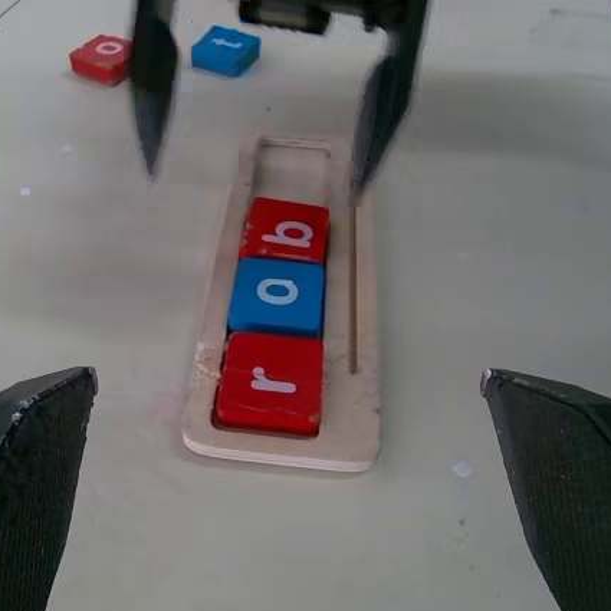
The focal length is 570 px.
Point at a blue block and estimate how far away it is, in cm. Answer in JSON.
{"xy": [223, 48], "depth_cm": 30.3}
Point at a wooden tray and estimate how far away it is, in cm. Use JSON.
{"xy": [365, 424], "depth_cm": 16.8}
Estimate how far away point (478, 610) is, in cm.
13.9
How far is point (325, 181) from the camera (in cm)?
24.3
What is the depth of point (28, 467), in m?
0.072
